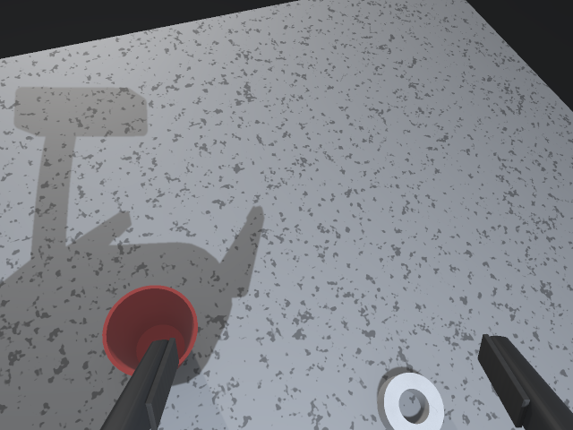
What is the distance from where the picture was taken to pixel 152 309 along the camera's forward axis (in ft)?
1.28

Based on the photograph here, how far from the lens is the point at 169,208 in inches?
19.31

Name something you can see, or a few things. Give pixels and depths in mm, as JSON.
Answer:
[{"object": "cup", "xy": [148, 324], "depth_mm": 412}]

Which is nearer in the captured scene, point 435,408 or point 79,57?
point 435,408

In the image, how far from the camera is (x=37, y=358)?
0.40 m

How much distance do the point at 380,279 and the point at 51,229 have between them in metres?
0.37

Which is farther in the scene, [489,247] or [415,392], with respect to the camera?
[489,247]

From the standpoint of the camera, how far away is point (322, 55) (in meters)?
0.66

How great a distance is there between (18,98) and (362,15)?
0.54 metres

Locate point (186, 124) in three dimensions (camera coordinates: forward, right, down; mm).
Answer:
(551, -132, -120)

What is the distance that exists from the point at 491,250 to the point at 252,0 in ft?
6.58

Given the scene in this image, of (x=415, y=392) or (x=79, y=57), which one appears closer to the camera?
(x=415, y=392)

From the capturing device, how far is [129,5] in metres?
1.96

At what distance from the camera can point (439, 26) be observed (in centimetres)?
74.2

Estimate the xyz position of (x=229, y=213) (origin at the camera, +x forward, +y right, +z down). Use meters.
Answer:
(0.500, -0.068, -0.002)

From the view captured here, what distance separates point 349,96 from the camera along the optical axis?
0.62m

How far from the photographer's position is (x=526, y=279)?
0.53 metres

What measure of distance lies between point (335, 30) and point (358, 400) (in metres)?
0.56
